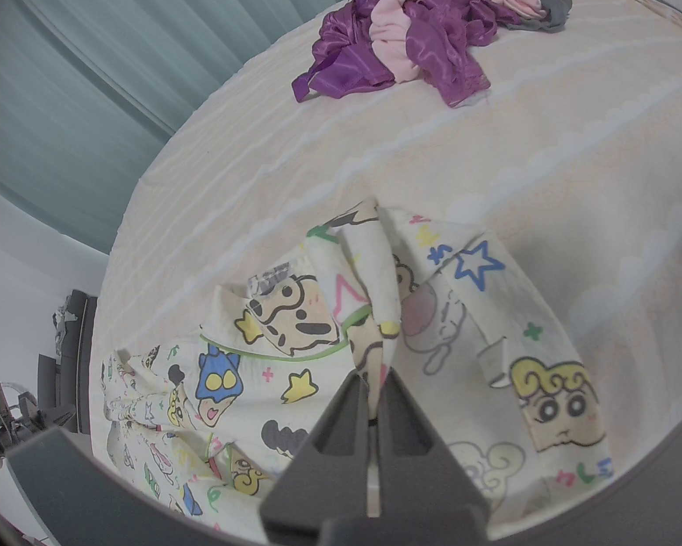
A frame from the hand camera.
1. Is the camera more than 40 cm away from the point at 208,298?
No.
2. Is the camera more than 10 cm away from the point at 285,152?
Yes.
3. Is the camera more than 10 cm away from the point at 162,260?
Yes.
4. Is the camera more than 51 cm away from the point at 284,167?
No.
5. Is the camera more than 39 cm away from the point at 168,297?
No.
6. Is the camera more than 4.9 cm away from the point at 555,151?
Yes.
